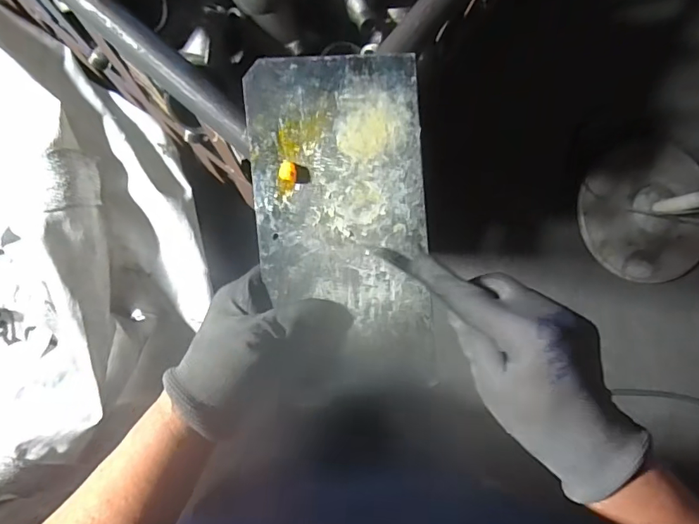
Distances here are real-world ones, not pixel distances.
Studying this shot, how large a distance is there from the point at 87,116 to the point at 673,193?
4.298 feet

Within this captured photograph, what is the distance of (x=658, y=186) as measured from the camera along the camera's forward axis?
3.862ft

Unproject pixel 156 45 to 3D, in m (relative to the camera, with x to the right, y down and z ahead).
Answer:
(-0.162, -0.182, 0.396)

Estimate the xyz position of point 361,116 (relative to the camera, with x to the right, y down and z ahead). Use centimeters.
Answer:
(0.8, -10.1, 32.6)

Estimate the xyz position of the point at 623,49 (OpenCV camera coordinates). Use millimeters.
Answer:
(693, -539, 1191)

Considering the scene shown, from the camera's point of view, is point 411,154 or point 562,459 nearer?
point 562,459

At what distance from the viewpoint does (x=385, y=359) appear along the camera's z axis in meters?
0.339

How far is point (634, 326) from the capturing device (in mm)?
1240

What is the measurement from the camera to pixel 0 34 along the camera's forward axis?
0.718 m

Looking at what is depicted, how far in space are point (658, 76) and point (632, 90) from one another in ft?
0.267

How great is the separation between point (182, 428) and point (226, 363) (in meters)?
0.048

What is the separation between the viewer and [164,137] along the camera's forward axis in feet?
2.868

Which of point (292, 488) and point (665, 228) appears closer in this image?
point (292, 488)

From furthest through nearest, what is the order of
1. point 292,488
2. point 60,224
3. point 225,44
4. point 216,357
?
point 60,224 > point 225,44 > point 216,357 > point 292,488

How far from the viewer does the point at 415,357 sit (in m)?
0.342

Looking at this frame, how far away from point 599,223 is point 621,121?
0.264m

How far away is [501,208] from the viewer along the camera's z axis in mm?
1163

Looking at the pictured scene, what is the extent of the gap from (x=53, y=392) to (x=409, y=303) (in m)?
0.676

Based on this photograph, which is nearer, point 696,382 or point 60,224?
point 60,224

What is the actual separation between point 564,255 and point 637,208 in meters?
0.213

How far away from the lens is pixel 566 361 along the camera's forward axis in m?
0.251

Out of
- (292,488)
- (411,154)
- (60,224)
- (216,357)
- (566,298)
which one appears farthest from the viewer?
(566,298)

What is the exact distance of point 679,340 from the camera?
124.8 centimetres
